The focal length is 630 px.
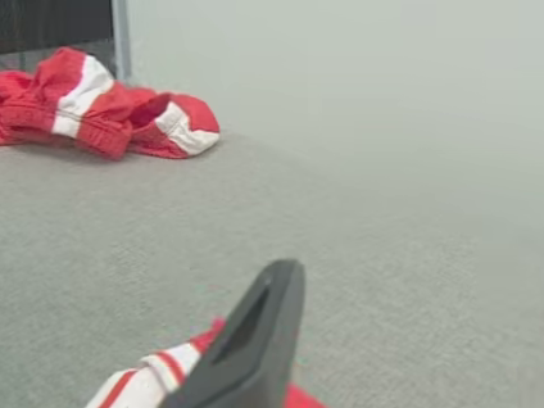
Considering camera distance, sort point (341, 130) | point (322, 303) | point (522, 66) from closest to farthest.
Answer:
point (322, 303), point (522, 66), point (341, 130)

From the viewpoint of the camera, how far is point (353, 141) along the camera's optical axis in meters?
0.93

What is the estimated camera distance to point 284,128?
102.2 cm

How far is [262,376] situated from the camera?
8.5cm

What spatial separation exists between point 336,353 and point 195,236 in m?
0.15

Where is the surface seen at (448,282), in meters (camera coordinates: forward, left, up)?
(0.374, -0.107, -0.046)

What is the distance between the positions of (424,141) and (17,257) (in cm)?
56.7

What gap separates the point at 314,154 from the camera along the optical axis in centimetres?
98.4

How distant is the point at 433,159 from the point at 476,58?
0.470 feet

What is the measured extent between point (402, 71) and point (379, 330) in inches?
22.78

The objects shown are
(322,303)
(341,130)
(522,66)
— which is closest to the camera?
(322,303)

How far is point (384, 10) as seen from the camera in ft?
2.74

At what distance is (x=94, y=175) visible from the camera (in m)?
0.52

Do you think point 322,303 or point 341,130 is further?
point 341,130

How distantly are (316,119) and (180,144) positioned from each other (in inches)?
17.34

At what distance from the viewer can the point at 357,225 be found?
1.488ft

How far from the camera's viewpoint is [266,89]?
3.377ft

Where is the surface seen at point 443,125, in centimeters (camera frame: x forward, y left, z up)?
(80.6, -21.8, 10.6)

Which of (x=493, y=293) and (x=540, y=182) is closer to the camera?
(x=493, y=293)

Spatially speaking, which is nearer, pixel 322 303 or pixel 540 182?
pixel 322 303

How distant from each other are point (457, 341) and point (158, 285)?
16.5 cm

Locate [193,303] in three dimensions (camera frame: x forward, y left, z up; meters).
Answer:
(0.347, 0.040, -0.052)

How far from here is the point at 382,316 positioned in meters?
0.34
